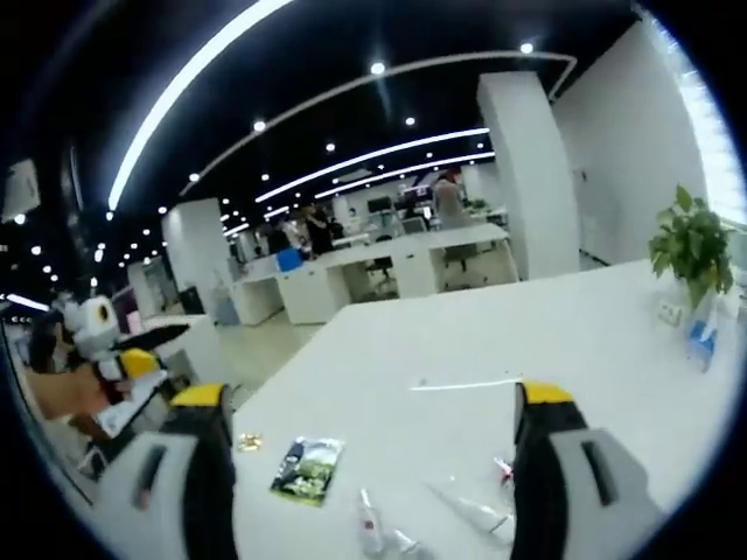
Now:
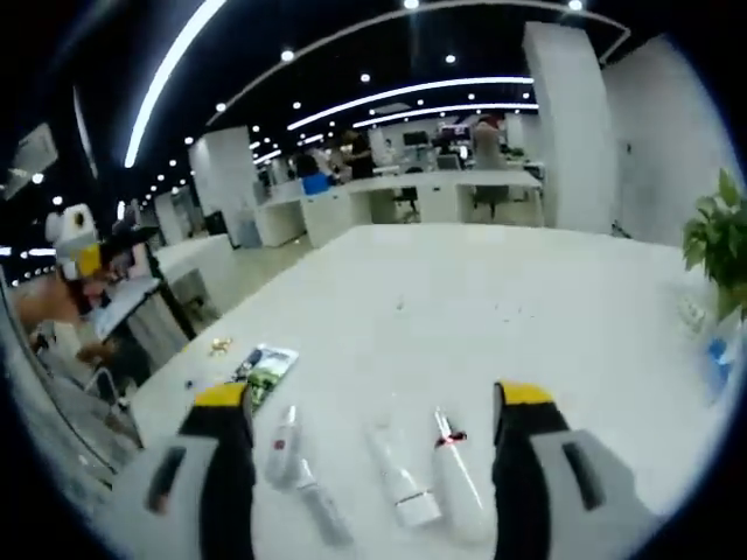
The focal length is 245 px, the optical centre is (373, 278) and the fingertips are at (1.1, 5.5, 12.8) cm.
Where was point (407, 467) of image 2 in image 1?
[486, 503]
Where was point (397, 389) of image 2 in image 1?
[445, 454]
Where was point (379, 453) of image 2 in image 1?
[455, 502]
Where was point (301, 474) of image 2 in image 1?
[400, 542]
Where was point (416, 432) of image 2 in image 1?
[479, 479]
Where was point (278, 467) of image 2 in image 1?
[375, 543]
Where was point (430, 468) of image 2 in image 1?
[503, 499]
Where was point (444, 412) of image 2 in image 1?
[500, 456]
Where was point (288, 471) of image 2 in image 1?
[385, 544]
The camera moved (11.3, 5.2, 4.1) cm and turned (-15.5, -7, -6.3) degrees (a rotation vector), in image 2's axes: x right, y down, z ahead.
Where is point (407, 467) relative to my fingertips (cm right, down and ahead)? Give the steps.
Same point in image 1: (486, 503)
Lens distortion: too large to triangulate
Estimated depth ≈ 23.5 cm
Right of the camera ≈ 4.1 cm
Down from the camera ≈ 23.4 cm
Offset = (right, down, depth) - fingertips = (4.1, 23.4, 23.5) - (1.1, 5.5, 12.8) = (3.0, 17.9, 10.7) cm
Between the fingers? no
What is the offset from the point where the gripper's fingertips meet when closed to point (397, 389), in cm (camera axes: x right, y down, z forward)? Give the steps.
Same point in image 1: (445, 454)
Lens distortion: too large to triangulate
Estimated depth ≈ 36.0 cm
Right of the camera ≈ 3.7 cm
Down from the camera ≈ 17.6 cm
Offset = (right, down, depth) - fingertips = (3.7, 17.6, 36.0) - (1.1, 5.5, 12.8) = (2.6, 12.1, 23.2) cm
Between the fingers? no
